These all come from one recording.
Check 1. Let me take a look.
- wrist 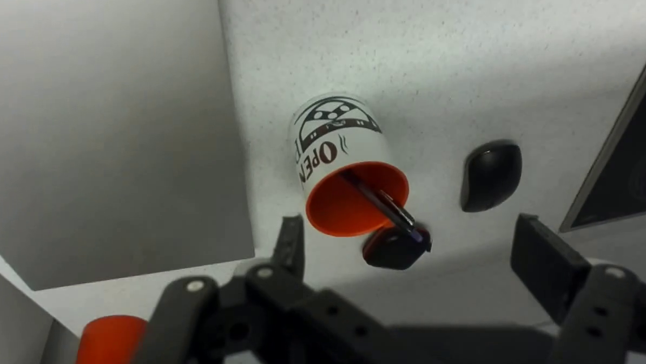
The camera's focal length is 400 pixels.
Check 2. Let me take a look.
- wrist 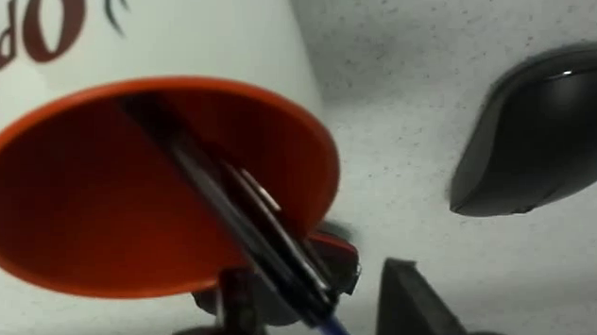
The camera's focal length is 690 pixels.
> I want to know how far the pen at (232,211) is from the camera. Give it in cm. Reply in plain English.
Roughly 16.8 centimetres from the viewpoint.
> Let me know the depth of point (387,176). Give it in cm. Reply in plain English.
33.6 centimetres, roughly.
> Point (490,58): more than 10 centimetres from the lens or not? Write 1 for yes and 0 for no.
1
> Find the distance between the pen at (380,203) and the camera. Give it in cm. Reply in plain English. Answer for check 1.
It's roughly 32.2 centimetres from the lens.
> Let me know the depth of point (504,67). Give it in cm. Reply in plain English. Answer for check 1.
The depth is 36.0 centimetres.
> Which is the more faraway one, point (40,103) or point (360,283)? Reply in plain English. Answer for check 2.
Point (360,283), I'd say.
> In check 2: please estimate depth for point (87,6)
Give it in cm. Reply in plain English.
Around 12.9 centimetres.
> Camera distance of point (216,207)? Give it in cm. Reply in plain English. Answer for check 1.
It's about 39.6 centimetres away.
